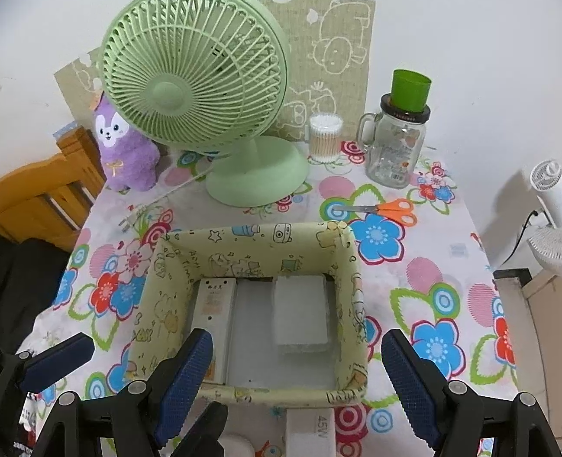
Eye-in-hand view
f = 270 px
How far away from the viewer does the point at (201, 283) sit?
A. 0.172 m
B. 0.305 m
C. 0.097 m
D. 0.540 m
B.
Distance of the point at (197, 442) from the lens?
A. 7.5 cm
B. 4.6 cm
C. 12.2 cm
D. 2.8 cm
A.
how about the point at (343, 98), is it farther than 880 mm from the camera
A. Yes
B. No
B.
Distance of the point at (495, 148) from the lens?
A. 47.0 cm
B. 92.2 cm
A.
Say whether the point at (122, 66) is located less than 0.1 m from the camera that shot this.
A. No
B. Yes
A.
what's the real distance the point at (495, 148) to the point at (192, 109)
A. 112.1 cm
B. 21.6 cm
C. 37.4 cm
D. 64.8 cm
D.
